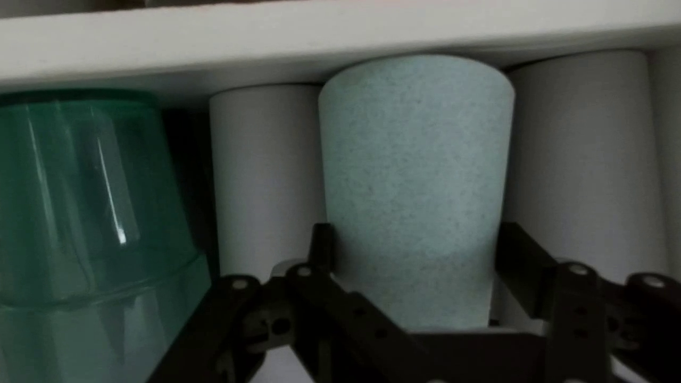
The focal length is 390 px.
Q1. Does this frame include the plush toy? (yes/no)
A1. no

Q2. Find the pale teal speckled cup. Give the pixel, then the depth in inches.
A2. 415,175, 5 inches

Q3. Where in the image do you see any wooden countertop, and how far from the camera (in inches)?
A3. not in the image

